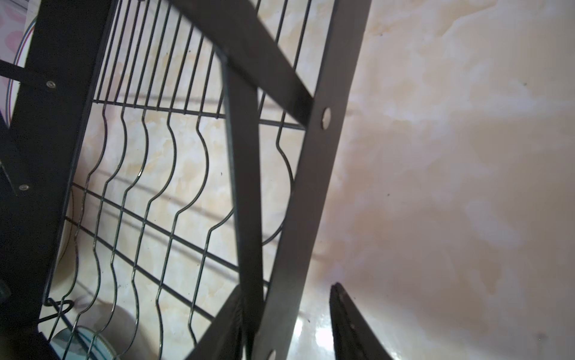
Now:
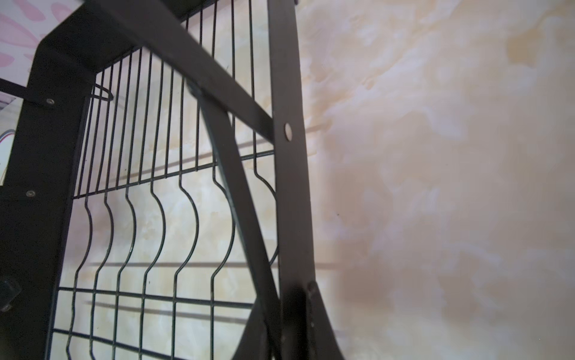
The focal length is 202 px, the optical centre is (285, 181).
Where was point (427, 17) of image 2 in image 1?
out of view
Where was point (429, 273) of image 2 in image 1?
out of view
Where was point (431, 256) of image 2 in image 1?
out of view
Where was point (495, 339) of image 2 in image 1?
out of view
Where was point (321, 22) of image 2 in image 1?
out of view
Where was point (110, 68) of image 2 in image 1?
out of view
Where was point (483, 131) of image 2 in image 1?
out of view
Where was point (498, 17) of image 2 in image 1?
out of view
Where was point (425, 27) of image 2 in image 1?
out of view
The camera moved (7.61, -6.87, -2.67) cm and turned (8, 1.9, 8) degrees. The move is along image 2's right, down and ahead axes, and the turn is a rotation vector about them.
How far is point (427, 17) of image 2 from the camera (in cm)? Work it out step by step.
Same point in image 1: out of view, so can't triangulate
Depth ≈ 13.2 cm
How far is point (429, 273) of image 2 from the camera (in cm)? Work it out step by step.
Same point in image 1: out of view, so can't triangulate
Depth ≈ 11.1 cm
